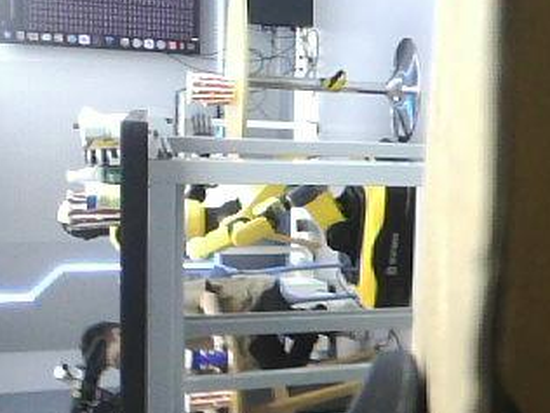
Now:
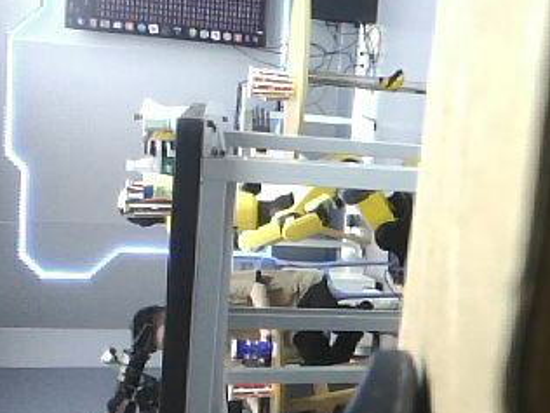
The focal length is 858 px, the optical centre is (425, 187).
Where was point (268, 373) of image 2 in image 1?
[226, 380]
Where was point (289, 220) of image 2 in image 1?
[238, 225]
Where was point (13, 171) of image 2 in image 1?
out of view
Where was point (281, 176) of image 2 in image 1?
[230, 176]
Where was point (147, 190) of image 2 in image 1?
[90, 201]
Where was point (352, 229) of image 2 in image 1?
[300, 233]
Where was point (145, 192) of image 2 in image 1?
[88, 202]
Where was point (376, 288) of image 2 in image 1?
[329, 290]
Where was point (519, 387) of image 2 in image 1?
moved
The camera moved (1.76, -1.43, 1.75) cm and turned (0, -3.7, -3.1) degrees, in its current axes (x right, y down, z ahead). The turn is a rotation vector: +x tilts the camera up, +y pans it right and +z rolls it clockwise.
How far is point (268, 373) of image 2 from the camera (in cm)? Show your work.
In image 1: (226, 380)
Lens distortion: small
With the camera's turn undone = (226, 380) rotated by (0, 3.7, 3.1) degrees = (274, 368)
Shift in x = 274 − 268 = 6 px, too small to triangulate
Estimated depth ≈ 264.3 cm
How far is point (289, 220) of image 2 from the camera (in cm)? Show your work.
In image 1: (238, 225)
Lens distortion: small
With the camera's turn undone = (238, 225) rotated by (0, 3.7, 3.1) degrees = (294, 216)
Shift in x = 294 − 289 = 5 px, too small to triangulate
Estimated depth ≈ 366.3 cm
